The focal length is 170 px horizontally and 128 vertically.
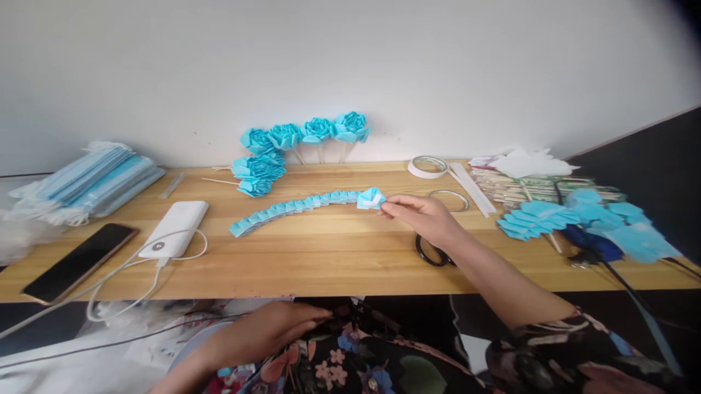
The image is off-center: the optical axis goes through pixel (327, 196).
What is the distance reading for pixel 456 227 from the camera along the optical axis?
21.0 centimetres

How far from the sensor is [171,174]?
47.0 cm

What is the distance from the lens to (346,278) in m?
0.285

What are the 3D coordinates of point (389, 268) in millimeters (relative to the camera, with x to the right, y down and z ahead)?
(106, 163, 293)

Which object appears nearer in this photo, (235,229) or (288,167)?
(235,229)

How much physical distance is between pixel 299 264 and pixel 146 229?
35.2cm

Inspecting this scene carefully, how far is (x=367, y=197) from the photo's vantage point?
9.35 inches

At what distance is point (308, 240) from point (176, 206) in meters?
0.296

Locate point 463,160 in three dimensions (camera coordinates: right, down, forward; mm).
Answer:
(376, -130, 475)

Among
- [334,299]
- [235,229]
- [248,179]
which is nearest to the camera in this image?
[235,229]

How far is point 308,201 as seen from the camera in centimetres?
38.0

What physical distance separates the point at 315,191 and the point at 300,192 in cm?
3.8

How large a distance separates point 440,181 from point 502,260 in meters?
0.271

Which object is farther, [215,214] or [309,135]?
[215,214]

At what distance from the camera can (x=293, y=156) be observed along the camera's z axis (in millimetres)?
454

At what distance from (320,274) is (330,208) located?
164 millimetres

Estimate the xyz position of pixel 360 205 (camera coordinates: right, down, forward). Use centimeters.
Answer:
(4.7, 1.8, 24.0)

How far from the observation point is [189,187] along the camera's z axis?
1.442 feet

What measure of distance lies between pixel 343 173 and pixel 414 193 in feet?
0.598

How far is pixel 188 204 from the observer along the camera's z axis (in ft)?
1.194

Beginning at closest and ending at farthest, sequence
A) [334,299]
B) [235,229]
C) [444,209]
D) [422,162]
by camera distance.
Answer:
[444,209]
[235,229]
[334,299]
[422,162]

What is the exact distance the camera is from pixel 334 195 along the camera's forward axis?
1.281 feet

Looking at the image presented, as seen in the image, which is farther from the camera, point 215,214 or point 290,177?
point 290,177
